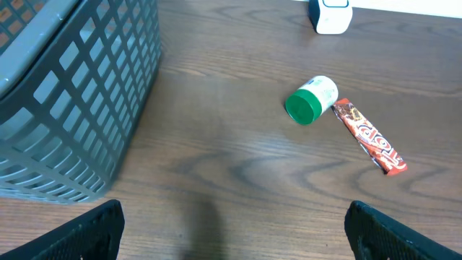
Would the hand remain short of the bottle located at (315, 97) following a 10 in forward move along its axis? yes
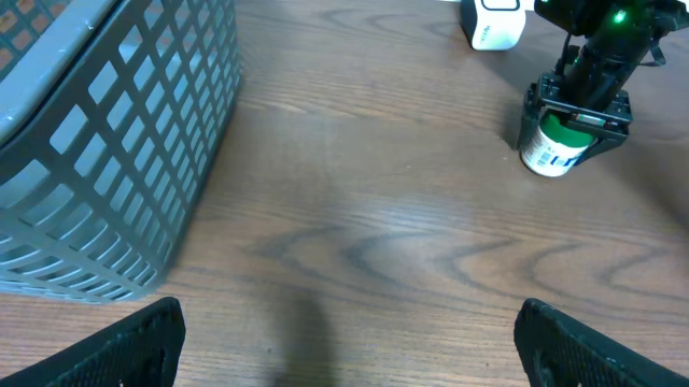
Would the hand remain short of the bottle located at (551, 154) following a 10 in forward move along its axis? yes
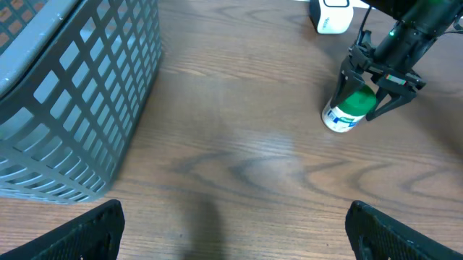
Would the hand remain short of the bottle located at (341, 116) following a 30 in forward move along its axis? no
